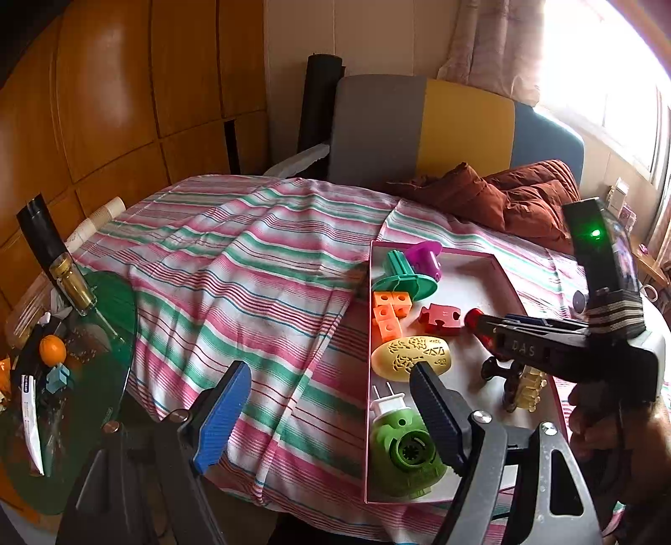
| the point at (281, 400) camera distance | 20.2 centimetres |
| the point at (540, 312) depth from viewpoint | 27.9 centimetres |
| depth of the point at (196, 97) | 73.6 centimetres |
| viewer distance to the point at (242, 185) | 60.1 centimetres |
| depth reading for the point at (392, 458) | 13.8 centimetres |
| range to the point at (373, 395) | 19.2 centimetres |
